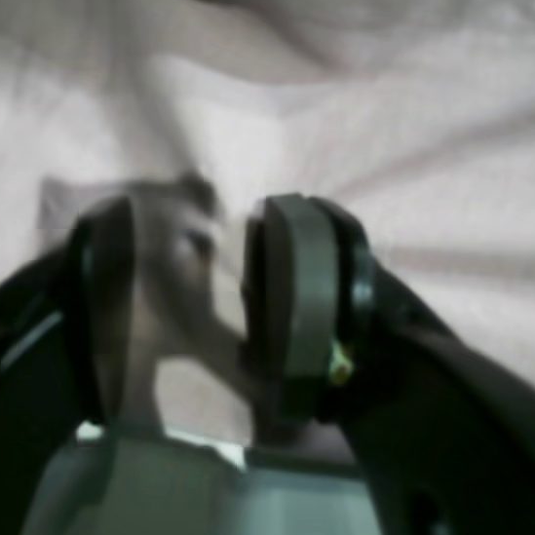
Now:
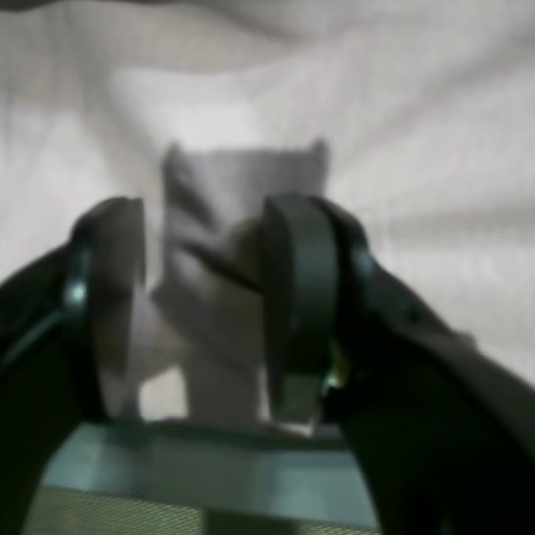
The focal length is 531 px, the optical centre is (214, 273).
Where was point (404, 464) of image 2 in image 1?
on the gripper
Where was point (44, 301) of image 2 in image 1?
on the gripper
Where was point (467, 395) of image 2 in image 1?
on the gripper
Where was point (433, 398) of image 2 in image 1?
on the gripper
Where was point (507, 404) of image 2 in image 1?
on the gripper
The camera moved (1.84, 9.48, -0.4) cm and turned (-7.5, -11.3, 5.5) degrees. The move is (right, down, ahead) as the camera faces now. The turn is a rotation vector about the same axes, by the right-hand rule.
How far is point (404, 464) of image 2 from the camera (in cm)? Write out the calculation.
Same point in image 1: it moves with the camera, so can't triangulate
Depth ≈ 7.5 cm
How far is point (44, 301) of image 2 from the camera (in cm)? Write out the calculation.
Same point in image 1: it moves with the camera, so can't triangulate
Depth ≈ 8.5 cm
